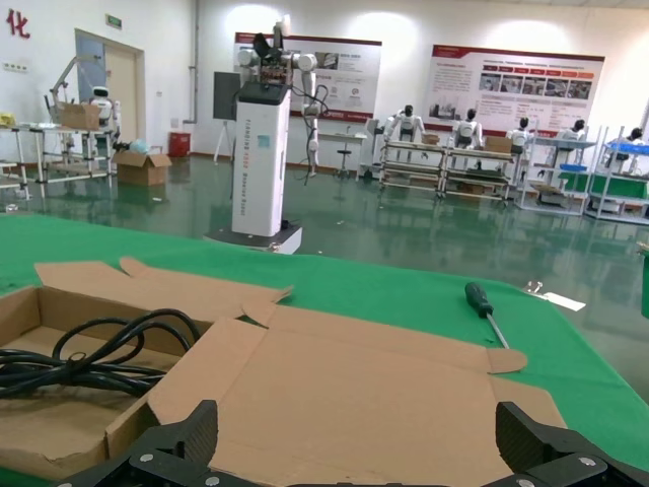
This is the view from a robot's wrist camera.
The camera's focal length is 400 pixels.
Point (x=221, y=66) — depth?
Roughly 6616 millimeters.
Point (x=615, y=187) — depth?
Roughly 5205 millimeters.
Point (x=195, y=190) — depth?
Roughly 4974 millimeters.
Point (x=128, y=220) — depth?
Roughly 3588 millimeters.
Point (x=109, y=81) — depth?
Roughly 5606 millimeters.
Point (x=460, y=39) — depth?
Roughly 5967 millimeters.
